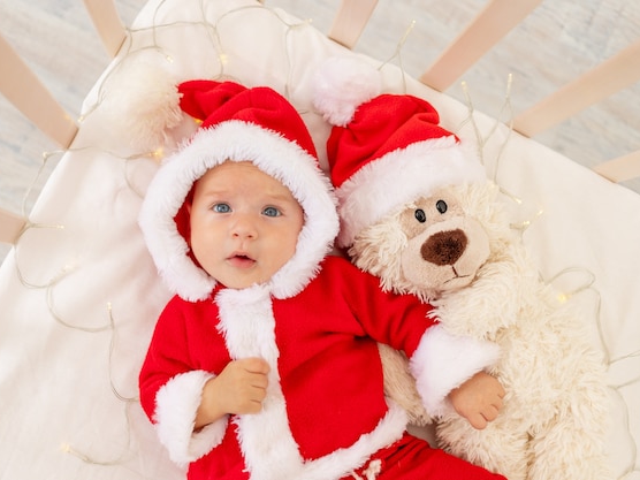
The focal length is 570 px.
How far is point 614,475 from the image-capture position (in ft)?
2.57

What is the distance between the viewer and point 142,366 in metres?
0.80

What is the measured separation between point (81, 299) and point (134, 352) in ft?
0.35

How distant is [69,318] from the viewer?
0.81 meters

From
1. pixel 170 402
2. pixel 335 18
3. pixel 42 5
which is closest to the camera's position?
pixel 170 402

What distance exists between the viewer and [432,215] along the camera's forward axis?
0.75 m

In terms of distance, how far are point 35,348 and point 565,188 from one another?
33.4 inches

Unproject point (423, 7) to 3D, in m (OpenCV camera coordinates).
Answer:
(0.24, -0.53, 1.32)

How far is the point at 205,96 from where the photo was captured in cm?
79

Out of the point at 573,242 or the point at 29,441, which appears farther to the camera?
the point at 573,242

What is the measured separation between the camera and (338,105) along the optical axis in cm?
83

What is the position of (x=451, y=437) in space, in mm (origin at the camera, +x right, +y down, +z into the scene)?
(181, 272, 789)

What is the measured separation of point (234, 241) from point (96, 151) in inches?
12.5

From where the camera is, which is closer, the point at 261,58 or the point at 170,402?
the point at 170,402

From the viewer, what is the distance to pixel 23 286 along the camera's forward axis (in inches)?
31.6

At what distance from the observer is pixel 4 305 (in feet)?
2.61

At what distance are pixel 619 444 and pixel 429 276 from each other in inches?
16.0

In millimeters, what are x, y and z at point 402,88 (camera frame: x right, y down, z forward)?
(133, -246, 929)

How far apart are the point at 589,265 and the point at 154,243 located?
0.67 m

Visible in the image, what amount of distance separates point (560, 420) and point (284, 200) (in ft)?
1.51

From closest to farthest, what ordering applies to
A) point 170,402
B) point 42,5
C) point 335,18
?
point 170,402 → point 335,18 → point 42,5

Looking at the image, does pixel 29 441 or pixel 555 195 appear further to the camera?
pixel 555 195

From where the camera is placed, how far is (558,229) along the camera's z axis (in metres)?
0.93
